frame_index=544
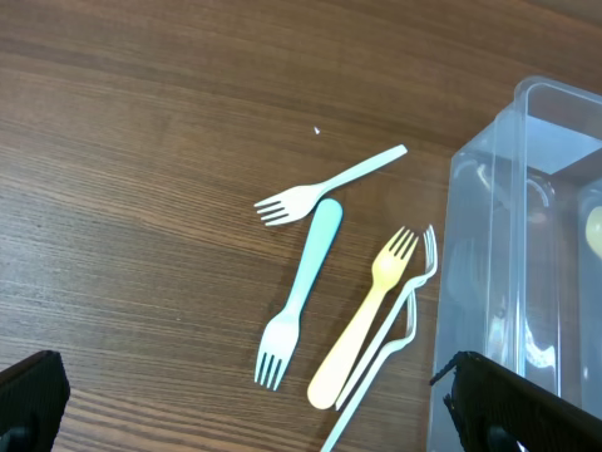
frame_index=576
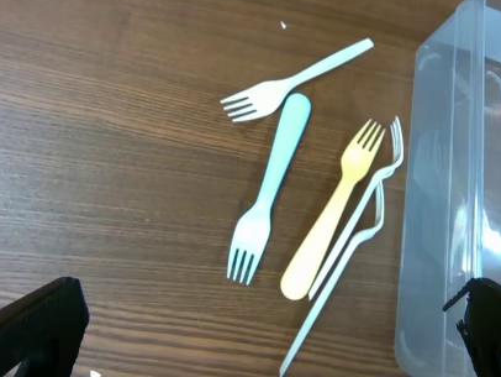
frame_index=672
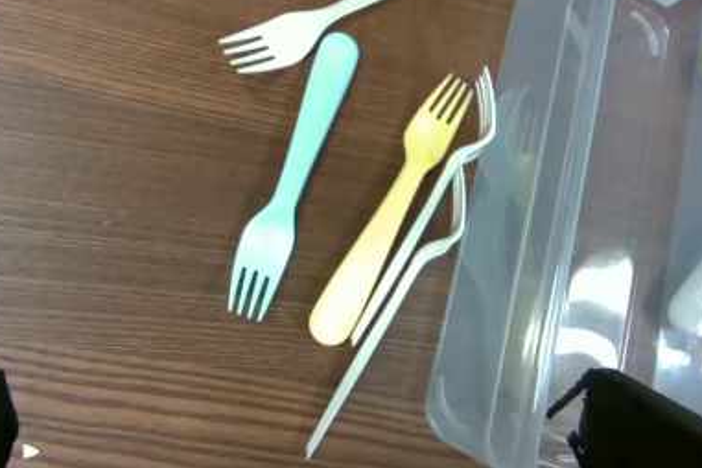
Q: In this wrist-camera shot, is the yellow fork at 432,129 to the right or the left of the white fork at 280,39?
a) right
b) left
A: a
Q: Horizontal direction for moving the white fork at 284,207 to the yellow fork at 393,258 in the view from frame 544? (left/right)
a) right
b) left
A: a
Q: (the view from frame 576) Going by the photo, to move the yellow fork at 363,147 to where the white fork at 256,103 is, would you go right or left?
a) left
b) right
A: a
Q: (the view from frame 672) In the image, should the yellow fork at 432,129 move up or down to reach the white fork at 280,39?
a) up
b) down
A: a
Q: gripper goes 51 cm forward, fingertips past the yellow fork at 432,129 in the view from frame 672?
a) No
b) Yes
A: b
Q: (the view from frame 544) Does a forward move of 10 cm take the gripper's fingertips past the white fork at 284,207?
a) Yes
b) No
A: b
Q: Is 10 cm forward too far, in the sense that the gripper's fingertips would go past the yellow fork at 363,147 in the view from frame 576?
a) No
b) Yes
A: a
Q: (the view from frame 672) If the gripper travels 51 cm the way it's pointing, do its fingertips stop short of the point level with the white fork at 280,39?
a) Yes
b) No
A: b
